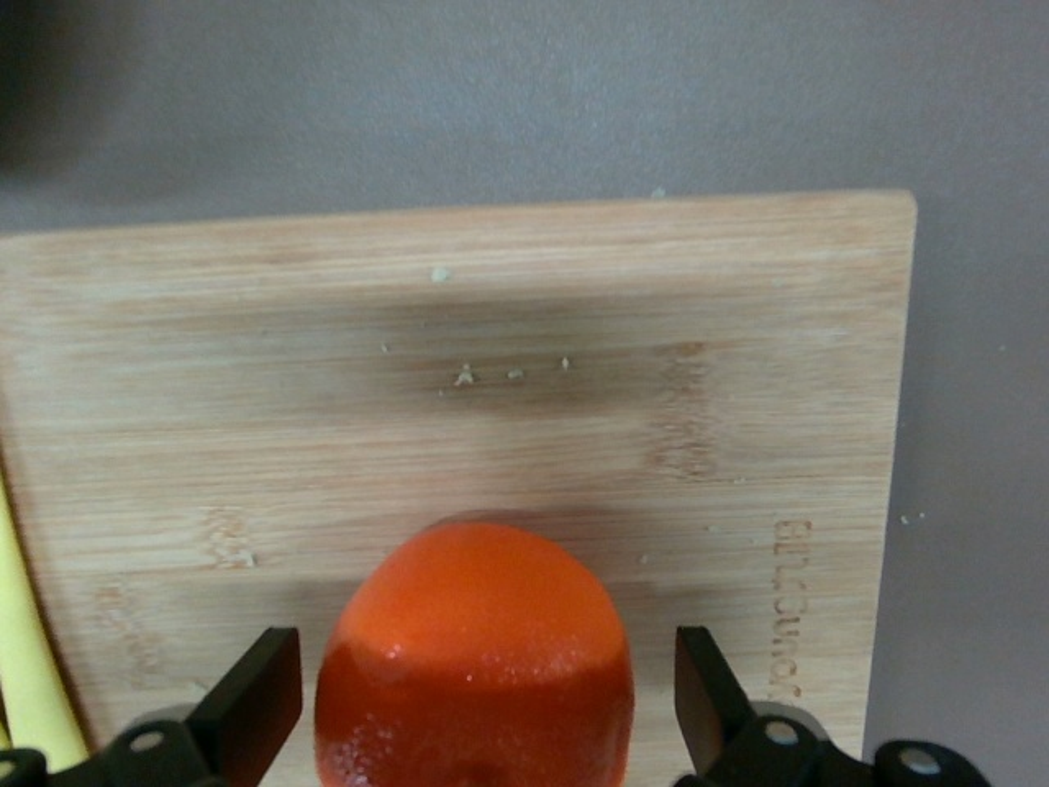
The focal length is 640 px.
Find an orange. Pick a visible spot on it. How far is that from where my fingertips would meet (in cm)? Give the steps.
Where the fingertips would meet: at (489, 640), depth ≈ 16.4 cm
Orange: at (476, 656), depth ≈ 12.3 cm
Ahead = object depth - fingertip depth = 12.3 - 16.4 = -4.1 cm
Right of the fingertips ≈ 0.0 cm
Down from the fingertips ≈ -1.3 cm
Distance = √(ahead² + right² + down²) = √((-4.1)² + 0.0² + (-1.3)²) = 4.3 cm
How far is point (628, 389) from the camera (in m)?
0.160
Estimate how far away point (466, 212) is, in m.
0.151
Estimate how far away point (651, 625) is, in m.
0.177
